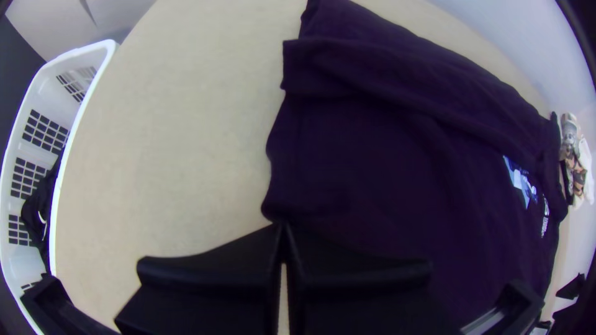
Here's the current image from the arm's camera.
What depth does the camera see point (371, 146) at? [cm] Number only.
14.3
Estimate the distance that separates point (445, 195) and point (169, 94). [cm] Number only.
24.7
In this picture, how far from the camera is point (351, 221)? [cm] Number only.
13.5
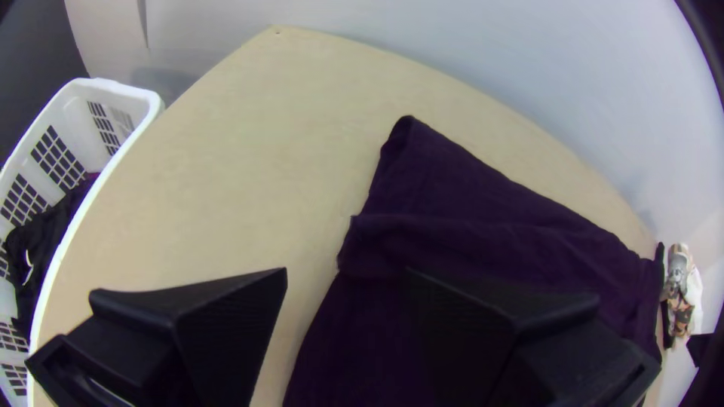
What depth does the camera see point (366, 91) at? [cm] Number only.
27.3
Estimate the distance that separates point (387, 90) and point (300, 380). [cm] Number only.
29.7
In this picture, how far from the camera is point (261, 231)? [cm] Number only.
18.0
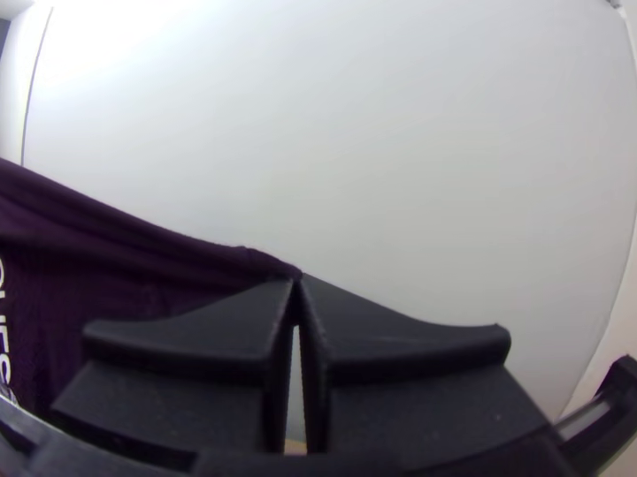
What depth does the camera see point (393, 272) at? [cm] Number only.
41.3
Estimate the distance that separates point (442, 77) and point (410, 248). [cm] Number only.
24.5
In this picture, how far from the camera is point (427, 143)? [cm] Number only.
37.7
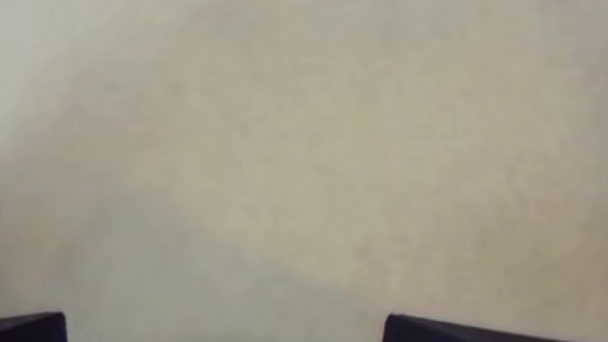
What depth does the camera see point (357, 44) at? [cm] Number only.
30.7
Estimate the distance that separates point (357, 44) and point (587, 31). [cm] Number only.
16.4
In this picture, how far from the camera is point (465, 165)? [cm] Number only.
26.9
